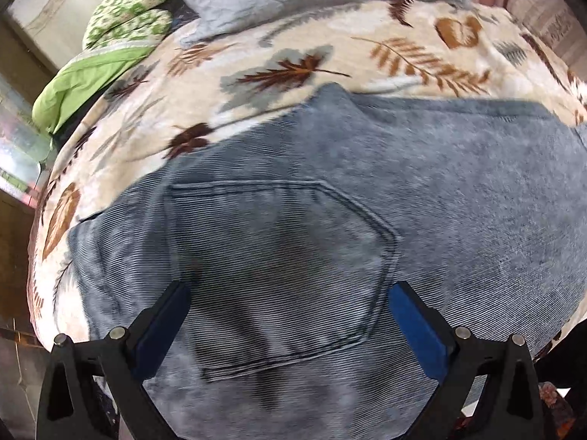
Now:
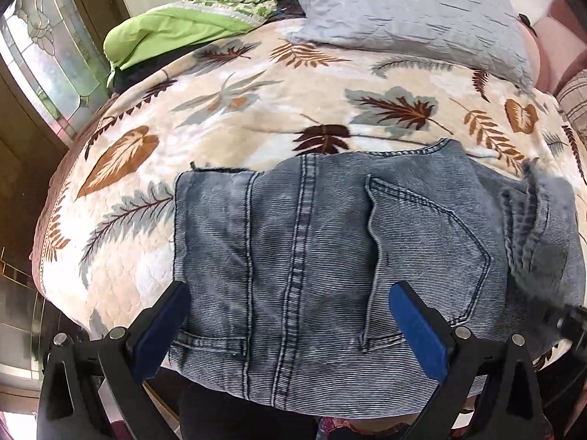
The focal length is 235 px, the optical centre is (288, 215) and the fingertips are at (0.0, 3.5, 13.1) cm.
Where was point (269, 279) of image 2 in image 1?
[123, 310]
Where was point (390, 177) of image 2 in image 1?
[202, 174]
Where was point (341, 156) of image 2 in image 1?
[163, 168]
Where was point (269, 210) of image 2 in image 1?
[110, 247]
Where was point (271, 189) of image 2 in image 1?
[108, 227]
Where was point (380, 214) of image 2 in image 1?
[188, 225]
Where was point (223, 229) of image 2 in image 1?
[89, 272]
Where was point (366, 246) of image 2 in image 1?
[172, 268]
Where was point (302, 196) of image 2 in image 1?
[125, 227]
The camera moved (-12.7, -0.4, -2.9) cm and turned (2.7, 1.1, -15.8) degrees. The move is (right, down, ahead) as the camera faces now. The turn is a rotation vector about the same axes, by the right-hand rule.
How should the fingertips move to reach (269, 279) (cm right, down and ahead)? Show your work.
In image 1: (123, 310)
Lens distortion: too large to triangulate
Depth ≈ 15.7 cm
Right of the camera = (x - centre x) * depth / focal length = (269 - 288) * 15.7 / 235 = -1.3 cm
Down from the camera = (y - centre y) * depth / focal length = (279 - 215) * 15.7 / 235 = 4.3 cm
From the fingertips = (right, down, depth) - fingertips = (-1.3, 4.3, 15.7) - (0.0, 3.5, 13.1) = (-1.3, 0.8, 2.6) cm
Between the fingers? no
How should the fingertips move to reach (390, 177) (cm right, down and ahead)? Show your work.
In image 1: (202, 174)
Lens distortion: small
Without the rotation = (202, 174) rotated by (-2.7, -1.1, 15.8) degrees = (211, 163)
Shift in x = 211 - 390 = -179 px
Pixels from centre = 211 - 288 = -77 px
Depth = (focal length * move right - pixels from centre * move ahead) / shift = (235 * (-12.7) - (-77) * (-2.9)) / (-179) = (-2984.5 - 223.3) / (-179) = -3207.8 / (-179) = 17.9 cm
Right of the camera ≈ 8.4 cm
Down from the camera ≈ -3.2 cm
From the fingertips = (right, down, depth) - fingertips = (8.4, -3.2, 17.9) - (0.0, 3.5, 13.1) = (8.4, -6.7, 4.8) cm
Between the fingers? no
